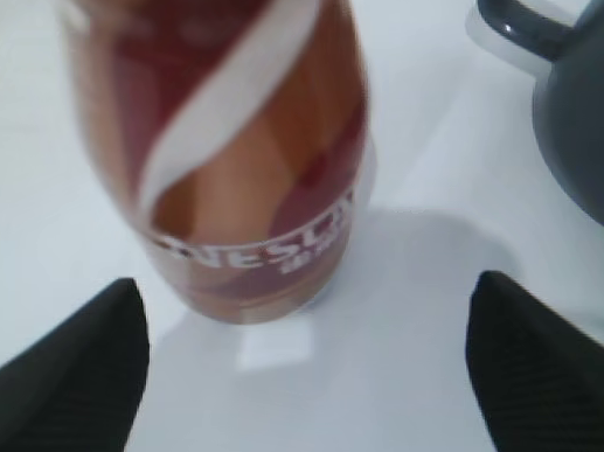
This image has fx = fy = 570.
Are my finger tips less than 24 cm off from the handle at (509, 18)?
Yes.
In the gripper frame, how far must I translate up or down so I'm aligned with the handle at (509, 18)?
Up by 4.4 cm.
